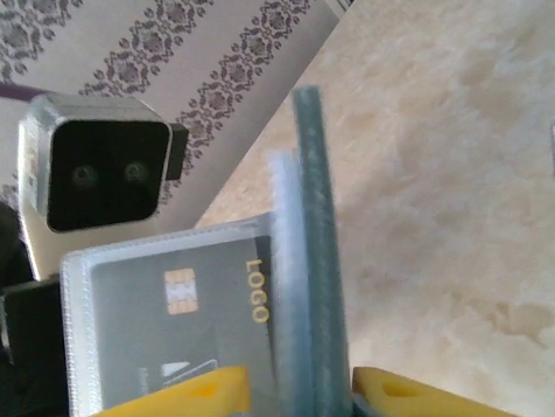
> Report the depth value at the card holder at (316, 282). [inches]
approximately 3.2 in
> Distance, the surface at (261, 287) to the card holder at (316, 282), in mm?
approximately 44 mm
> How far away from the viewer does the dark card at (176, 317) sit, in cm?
approximately 12.2 cm
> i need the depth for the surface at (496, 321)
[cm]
approximately 31.1 cm
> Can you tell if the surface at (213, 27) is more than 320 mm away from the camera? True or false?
true
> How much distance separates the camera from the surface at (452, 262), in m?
approximately 0.362 m
